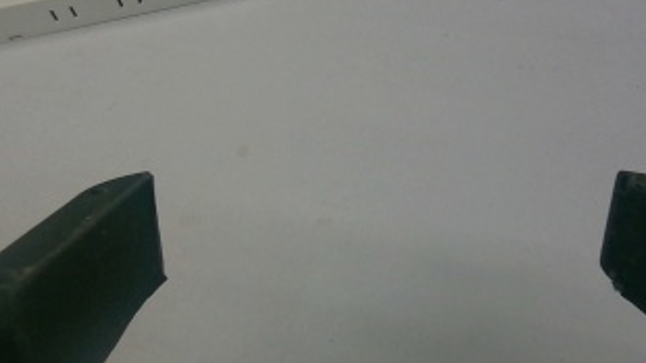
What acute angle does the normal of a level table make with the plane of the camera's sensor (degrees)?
52°.
